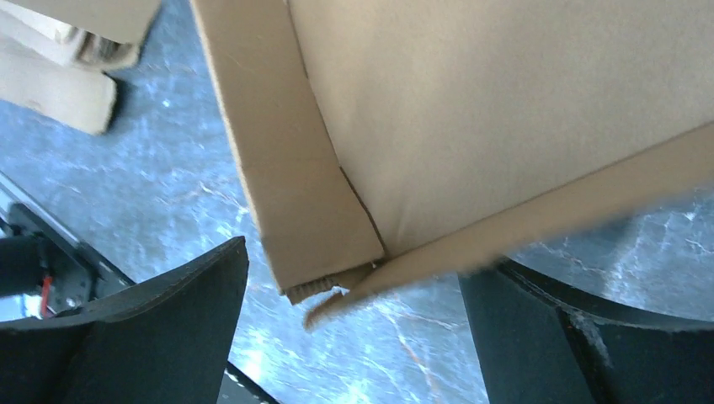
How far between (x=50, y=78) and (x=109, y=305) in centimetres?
43.2

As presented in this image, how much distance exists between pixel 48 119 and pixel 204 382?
0.441 m

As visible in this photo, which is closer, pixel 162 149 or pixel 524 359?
pixel 524 359

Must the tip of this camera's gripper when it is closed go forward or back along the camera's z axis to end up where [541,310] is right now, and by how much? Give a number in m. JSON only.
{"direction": "back", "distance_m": 0.067}

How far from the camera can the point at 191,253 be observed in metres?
0.283

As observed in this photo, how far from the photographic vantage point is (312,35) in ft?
0.699

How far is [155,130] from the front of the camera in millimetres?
304

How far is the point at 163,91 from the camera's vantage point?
0.297 metres

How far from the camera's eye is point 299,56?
0.713ft

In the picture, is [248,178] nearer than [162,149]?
Yes

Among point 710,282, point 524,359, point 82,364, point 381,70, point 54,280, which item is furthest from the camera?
point 54,280

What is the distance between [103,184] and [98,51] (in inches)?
4.70

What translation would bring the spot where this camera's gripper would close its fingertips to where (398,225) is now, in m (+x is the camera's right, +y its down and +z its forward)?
(0.024, -0.005, 0.043)

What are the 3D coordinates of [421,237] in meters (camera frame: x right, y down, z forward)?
(0.034, 0.018, 0.186)

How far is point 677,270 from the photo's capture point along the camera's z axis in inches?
5.53

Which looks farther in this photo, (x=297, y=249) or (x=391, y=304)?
(x=391, y=304)

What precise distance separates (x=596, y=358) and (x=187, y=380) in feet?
0.310

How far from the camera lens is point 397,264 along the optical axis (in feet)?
0.572

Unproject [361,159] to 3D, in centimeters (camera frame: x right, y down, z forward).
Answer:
(0.3, -2.4, 19.8)

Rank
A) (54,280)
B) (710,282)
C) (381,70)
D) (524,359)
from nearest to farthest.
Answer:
(524,359) → (710,282) → (381,70) → (54,280)

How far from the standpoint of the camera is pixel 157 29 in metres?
0.301

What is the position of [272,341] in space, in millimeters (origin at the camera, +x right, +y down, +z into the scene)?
(-55, 93, 243)

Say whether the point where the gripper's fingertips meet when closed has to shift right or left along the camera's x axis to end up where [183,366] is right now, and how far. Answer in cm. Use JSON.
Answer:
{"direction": "left", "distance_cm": 4.3}

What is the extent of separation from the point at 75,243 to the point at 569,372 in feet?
1.467

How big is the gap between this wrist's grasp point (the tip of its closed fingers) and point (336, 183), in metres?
0.053

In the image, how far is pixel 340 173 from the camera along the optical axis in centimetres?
20.0
